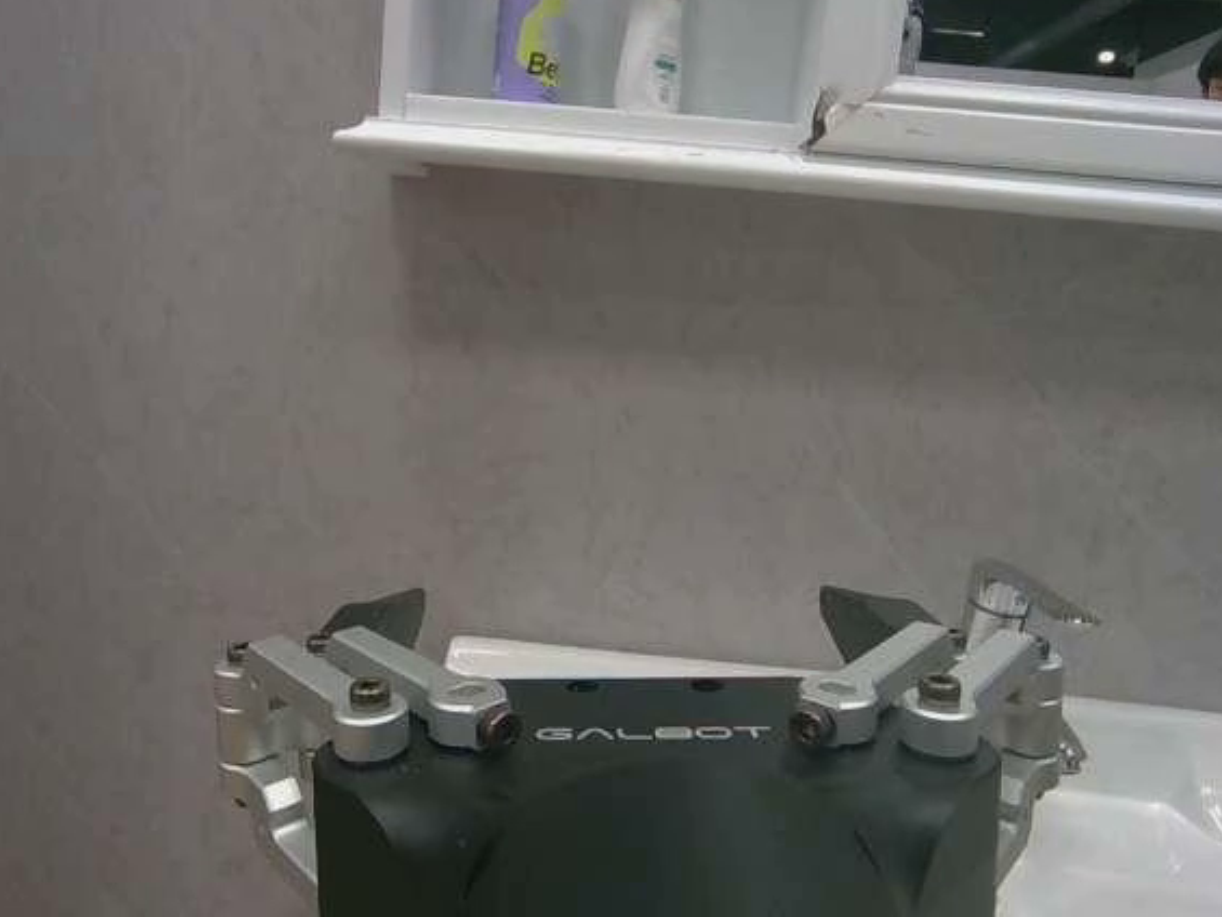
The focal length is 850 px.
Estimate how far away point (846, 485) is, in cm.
67.3
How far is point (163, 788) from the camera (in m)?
0.753
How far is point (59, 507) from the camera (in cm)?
71.5
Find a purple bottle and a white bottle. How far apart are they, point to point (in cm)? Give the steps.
Purple bottle: pixel (530, 11), depth ≈ 58.1 cm
White bottle: pixel (654, 3), depth ≈ 56.9 cm
Difference across the image ≈ 8.3 cm
Depth difference = 58.1 - 56.9 = 1.2 cm
Straight-line distance = √(difference across the image² + depth difference²) = √(8.3² + 1.2²) = 8.4 cm
